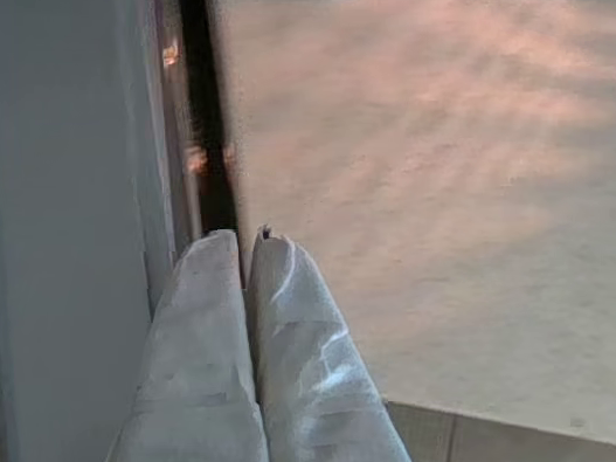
Distance of the spot at pixel x=561, y=295 from the lens? No need to be exact. Reply in plain English.
Somewhere near 0.40 m.

Report the depth value at the spot at pixel x=359, y=283. No need to be exact. Reply in plain English.
It's roughly 0.40 m from the lens.

In this photo, does the spot at pixel x=465, y=225 lie less than 0.2 m from the point the shot was taken from?
nope

Where along the depth axis is the spot at pixel x=604, y=47, counting from the camera? No need to be exact. Reply in plain English.
I'd say 0.43 m.

